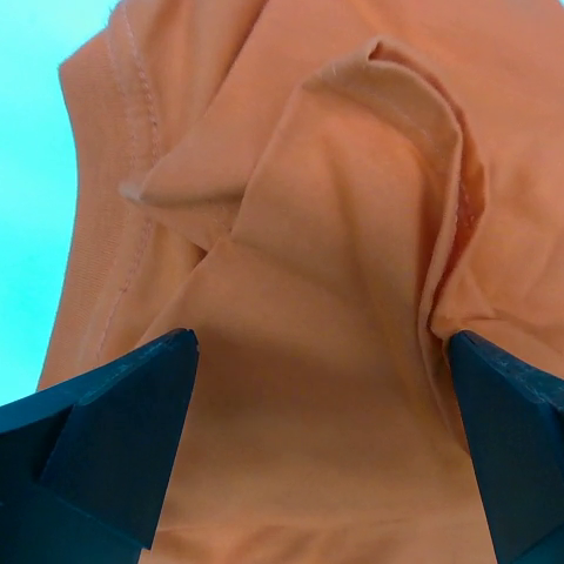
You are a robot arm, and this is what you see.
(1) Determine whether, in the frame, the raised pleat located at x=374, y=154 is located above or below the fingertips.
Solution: above
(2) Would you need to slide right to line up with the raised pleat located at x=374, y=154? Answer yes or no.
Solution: yes
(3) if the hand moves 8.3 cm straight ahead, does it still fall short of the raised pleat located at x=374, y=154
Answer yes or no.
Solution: no
